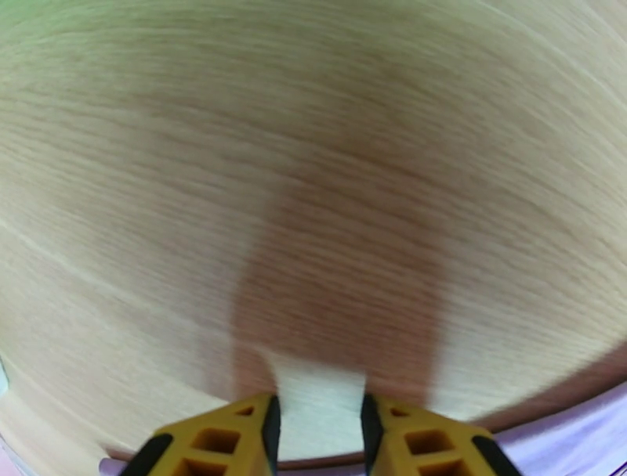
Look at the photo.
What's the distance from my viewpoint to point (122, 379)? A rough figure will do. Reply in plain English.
The distance from the camera to point (122, 379) is 0.10 meters.

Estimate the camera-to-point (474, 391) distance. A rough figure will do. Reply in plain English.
From where the picture was taken, point (474, 391) is about 0.09 meters away.

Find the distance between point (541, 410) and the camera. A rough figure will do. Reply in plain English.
In camera coordinates, point (541, 410) has a depth of 0.09 meters.

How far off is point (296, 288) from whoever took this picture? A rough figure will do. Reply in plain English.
From the viewpoint of this photo, point (296, 288) is 0.08 meters away.

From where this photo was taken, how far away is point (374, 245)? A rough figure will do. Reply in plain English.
Looking through the camera, point (374, 245) is about 0.07 meters away.

